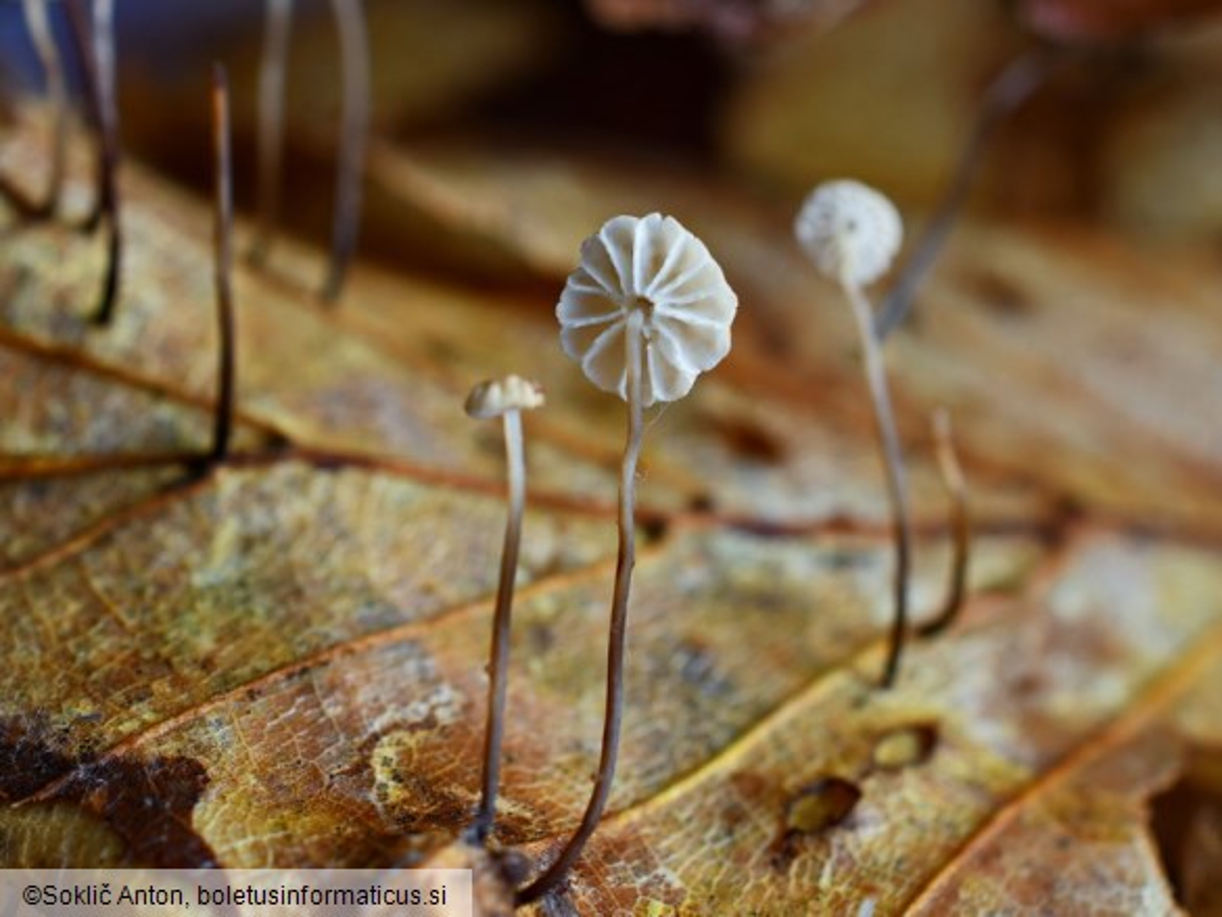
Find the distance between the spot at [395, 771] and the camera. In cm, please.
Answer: 9.4 centimetres
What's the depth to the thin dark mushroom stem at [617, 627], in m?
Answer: 0.092 metres
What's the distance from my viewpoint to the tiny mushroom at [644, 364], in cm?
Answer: 9.9 centimetres
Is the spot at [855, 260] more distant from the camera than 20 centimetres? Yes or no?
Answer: no
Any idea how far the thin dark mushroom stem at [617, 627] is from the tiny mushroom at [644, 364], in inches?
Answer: 0.6 inches
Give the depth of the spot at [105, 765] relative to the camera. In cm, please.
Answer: 9.0 centimetres
